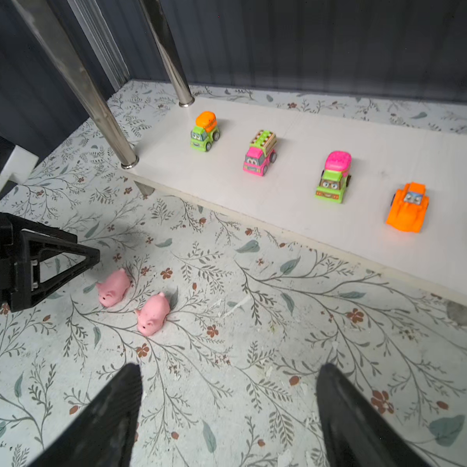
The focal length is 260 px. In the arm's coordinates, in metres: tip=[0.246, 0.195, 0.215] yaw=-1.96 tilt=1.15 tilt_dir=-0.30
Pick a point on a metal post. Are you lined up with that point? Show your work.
Metal post: at (44, 20)
Spot straight below the gripper: (270, 421)
Gap right in the picture ≈ -0.181 m
Gap up in the picture ≈ 0.312 m
Picture right, in the arm's axes = (cos(yaw), sin(yaw)) = (cos(-1.96), sin(-1.96)) = (-0.379, -0.925)
Picture up, in the arm's axes = (-sin(yaw), cos(yaw)) = (0.925, -0.379)
Move = gap right · picture right + gap up · picture up = -0.181 · (-0.379, -0.925) + 0.312 · (0.925, -0.379) = (0.357, 0.049) m
Target = tip + move = (0.246, 0.195) + (0.357, 0.049) = (0.603, 0.244) m
Distance to move = √(0.357² + 0.049²) = 0.360 m
Lined up (within 0.02 m)? 0.360 ≥ 0.02, so no
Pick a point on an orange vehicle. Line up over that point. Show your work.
Orange vehicle: at (410, 201)
Spot straight below the gripper: (270, 421)
Gap right in the picture ≈ 0.156 m
Gap up in the picture ≈ 0.150 m
Picture right, in the arm's axes = (cos(yaw), sin(yaw)) = (cos(-1.96), sin(-1.96)) = (-0.379, -0.925)
Picture up, in the arm's axes = (-sin(yaw), cos(yaw)) = (0.925, -0.379)
Move = gap right · picture right + gap up · picture up = 0.156 · (-0.379, -0.925) + 0.150 · (0.925, -0.379) = (0.080, -0.201) m
Target = tip + move = (0.246, 0.195) + (0.080, -0.201) = (0.326, -0.006) m
Distance to move = √(0.080² + (-0.201)²) = 0.216 m
Lined up before the move (within 0.02 m)? 0.216 ≥ 0.02, so no
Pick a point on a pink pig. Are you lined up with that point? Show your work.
Pink pig: at (151, 316)
Spot straight below the gripper: (270, 421)
Gap right in the picture ≈ -0.130 m
Gap up in the picture ≈ 0.098 m
Picture right, in the arm's axes = (cos(yaw), sin(yaw)) = (cos(-1.96), sin(-1.96)) = (-0.379, -0.925)
Picture up, in the arm's axes = (-sin(yaw), cos(yaw)) = (0.925, -0.379)
Move = gap right · picture right + gap up · picture up = -0.130 · (-0.379, -0.925) + 0.098 · (0.925, -0.379) = (0.140, 0.083) m
Target = tip + move = (0.246, 0.195) + (0.140, 0.083) = (0.386, 0.278) m
Distance to move = √(0.140² + 0.083²) = 0.163 m
Lined up (within 0.02 m)? 0.163 ≥ 0.02, so no
